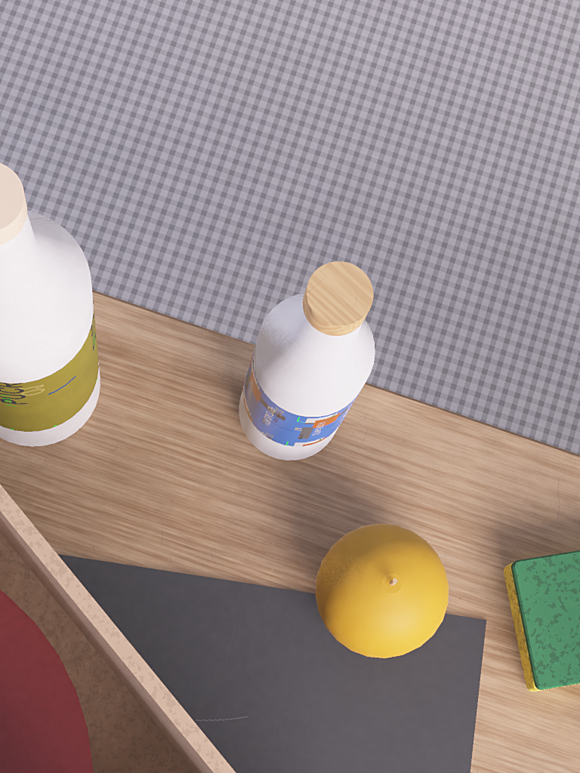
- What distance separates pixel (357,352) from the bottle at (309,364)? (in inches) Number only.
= 1.0
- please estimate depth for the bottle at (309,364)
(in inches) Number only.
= 28.7
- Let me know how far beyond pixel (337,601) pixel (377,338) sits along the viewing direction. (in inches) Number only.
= 30.0
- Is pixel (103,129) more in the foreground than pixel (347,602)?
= no
